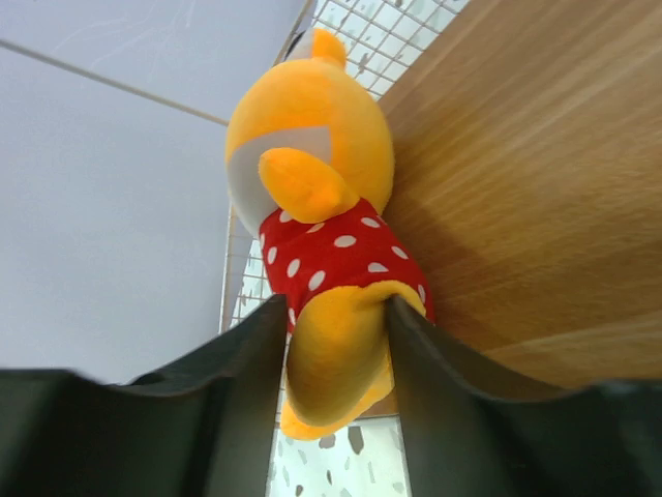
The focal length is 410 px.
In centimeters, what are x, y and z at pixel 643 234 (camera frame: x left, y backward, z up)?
(-8.9, -11.7, 0.6)

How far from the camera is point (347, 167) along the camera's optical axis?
0.581 feet

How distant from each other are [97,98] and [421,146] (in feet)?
1.19

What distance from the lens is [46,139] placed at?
400mm

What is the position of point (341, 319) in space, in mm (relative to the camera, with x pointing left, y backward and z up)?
(-1, -130, -20)

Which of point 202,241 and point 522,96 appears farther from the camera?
point 202,241

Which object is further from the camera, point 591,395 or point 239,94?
point 239,94

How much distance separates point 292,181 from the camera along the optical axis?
0.507ft

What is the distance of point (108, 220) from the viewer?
1.460 ft

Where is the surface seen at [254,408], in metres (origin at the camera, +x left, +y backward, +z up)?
(0.020, -0.097, -0.037)

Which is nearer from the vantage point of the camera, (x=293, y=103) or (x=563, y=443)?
(x=563, y=443)

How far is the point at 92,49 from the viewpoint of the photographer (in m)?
0.40

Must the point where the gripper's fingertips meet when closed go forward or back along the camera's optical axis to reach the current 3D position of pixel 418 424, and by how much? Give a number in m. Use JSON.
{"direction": "back", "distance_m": 0.053}

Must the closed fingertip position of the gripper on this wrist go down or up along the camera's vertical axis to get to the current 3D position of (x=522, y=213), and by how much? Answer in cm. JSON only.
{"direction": "up", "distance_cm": 3.4}

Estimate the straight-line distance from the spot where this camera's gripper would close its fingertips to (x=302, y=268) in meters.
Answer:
0.02

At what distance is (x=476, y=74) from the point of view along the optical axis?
191 millimetres

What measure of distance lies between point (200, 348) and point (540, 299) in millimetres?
113

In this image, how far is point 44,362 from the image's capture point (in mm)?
456

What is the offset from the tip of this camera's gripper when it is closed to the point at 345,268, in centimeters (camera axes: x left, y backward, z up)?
(-0.4, 0.7, 1.3)

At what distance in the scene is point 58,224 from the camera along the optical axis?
42.5 centimetres

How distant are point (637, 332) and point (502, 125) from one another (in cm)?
9.7

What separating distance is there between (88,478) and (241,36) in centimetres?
49.6

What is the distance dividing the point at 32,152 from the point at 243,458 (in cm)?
44.5

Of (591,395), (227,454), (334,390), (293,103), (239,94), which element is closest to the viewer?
(591,395)

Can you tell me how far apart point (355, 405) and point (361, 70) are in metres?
0.26

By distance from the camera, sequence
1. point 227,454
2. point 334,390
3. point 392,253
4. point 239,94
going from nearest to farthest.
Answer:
point 227,454 < point 334,390 < point 392,253 < point 239,94

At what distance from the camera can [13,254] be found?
16.33 inches
